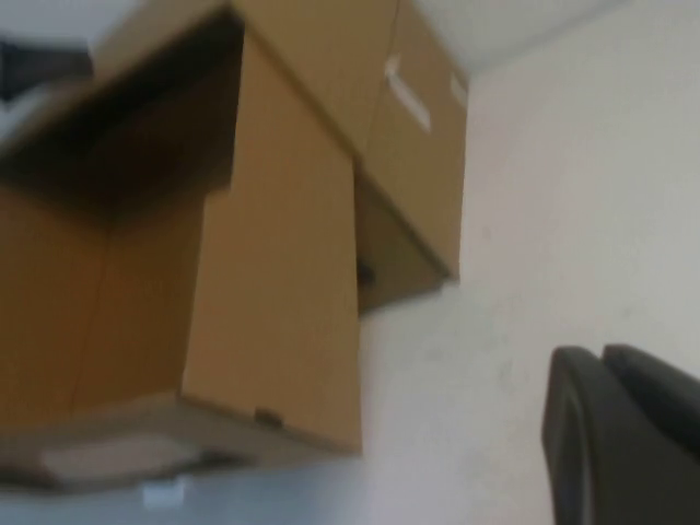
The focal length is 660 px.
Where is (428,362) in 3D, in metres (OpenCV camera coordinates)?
(0.062, 0.066, 0.470)

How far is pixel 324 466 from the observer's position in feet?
1.510

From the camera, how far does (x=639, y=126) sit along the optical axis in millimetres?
506

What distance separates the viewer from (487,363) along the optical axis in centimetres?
43.8

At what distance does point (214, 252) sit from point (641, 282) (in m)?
0.270

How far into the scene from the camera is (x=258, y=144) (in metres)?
0.340

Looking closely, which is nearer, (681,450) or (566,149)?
(681,450)

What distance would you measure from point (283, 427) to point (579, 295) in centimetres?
22.8

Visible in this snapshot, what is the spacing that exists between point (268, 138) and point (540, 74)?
1.219 feet

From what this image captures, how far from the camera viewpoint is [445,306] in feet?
1.634

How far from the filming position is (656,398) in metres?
0.091

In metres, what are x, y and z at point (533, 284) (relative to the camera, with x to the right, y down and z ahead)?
(0.134, 0.010, 0.463)

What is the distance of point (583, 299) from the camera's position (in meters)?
0.429

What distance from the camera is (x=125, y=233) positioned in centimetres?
56.1

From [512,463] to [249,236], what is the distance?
19.9 cm

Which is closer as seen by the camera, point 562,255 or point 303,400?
point 303,400

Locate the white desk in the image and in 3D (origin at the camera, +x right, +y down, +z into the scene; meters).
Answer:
(547, 219), at (0.155, -0.038, 0.498)
